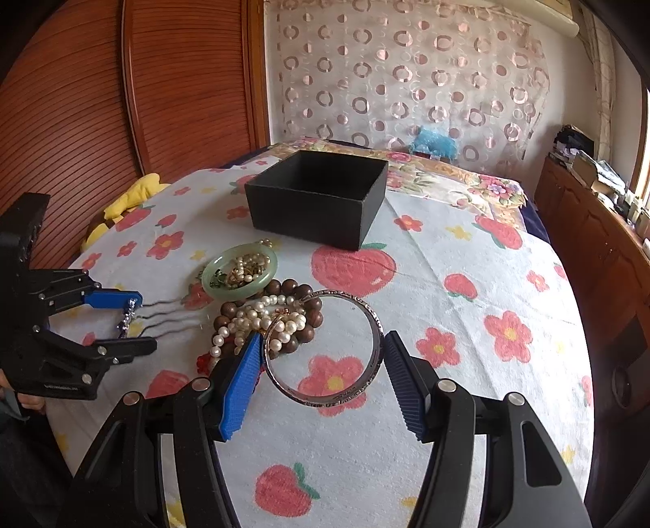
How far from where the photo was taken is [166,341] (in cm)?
17.0

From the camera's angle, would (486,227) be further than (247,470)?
Yes

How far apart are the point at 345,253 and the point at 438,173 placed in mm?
1136

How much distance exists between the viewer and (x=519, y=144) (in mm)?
1292

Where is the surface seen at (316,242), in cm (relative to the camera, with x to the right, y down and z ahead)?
(-0.8, -3.3, 25.6)

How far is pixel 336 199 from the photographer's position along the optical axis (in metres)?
0.212

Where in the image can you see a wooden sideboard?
[590, 226]

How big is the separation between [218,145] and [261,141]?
1.299 feet

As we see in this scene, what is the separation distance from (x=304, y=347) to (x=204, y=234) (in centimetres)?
19.6

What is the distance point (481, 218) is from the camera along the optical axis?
296 mm

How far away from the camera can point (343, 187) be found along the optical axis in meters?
0.323

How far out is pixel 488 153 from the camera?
147.7 cm

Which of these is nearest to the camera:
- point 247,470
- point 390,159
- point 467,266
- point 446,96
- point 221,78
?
point 247,470

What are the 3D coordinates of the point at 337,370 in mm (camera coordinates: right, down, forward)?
(9, 64, 158)

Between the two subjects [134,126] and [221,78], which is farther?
[221,78]

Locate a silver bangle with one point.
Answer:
(325, 349)

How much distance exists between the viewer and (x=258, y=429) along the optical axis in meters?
0.128

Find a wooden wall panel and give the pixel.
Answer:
[81, 102]

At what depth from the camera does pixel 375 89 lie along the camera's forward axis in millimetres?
1544

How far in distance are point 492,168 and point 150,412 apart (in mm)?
2212
